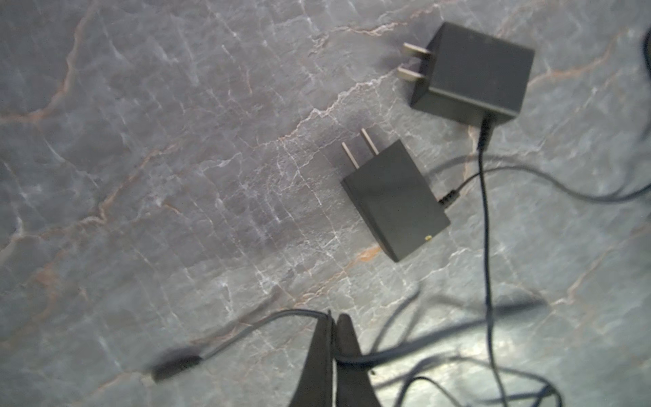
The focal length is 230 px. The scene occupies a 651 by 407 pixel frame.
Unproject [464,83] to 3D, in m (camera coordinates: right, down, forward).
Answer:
(0.067, -0.054, 0.114)

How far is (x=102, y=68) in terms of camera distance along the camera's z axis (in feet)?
0.44

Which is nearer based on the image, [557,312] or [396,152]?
[396,152]

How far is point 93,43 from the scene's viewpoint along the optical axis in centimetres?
13.4

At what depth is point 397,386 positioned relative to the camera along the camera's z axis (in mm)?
142

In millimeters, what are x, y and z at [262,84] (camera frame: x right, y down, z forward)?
(-40, -64, 137)

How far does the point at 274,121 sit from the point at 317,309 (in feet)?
0.36

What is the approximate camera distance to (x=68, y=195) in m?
0.14

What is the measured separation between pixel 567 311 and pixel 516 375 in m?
0.05

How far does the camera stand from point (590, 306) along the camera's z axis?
14.4 centimetres

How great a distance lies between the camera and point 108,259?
13.6 centimetres

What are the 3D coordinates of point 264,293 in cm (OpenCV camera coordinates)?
(-3.9, 5.3, 13.9)

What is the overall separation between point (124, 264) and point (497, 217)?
228 mm

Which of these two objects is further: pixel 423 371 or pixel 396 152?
pixel 423 371

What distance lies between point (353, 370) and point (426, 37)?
16.3 centimetres

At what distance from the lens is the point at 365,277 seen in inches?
5.52

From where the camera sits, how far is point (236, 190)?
13.7 cm

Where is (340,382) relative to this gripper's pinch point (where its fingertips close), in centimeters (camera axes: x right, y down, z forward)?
(0.4, -0.4, -3.1)

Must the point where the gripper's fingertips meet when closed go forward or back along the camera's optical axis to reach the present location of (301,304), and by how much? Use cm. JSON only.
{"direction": "forward", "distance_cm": 4.5}

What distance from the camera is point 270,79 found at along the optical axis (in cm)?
13.7

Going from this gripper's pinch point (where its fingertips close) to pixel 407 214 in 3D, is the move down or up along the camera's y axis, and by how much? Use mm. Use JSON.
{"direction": "up", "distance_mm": 44}

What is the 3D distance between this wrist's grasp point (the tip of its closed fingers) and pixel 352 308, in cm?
5.0

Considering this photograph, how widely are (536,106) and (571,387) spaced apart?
167 mm

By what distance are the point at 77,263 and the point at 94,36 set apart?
0.411ft
